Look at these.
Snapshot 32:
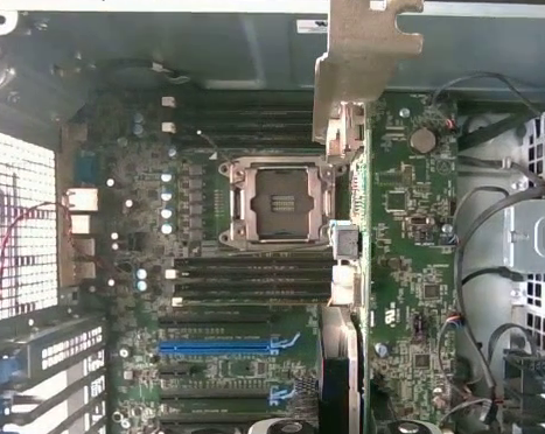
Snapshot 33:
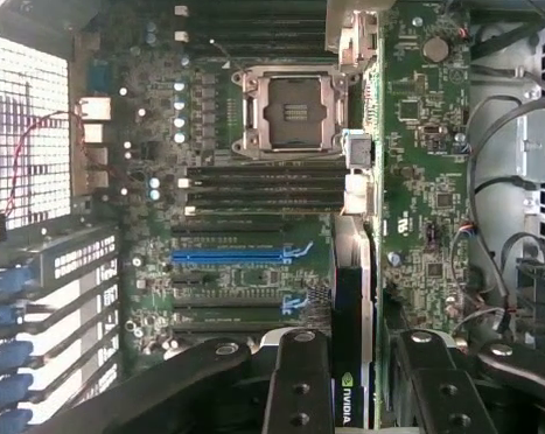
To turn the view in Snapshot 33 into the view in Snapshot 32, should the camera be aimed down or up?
up
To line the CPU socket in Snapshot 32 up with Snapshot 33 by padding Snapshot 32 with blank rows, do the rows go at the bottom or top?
bottom
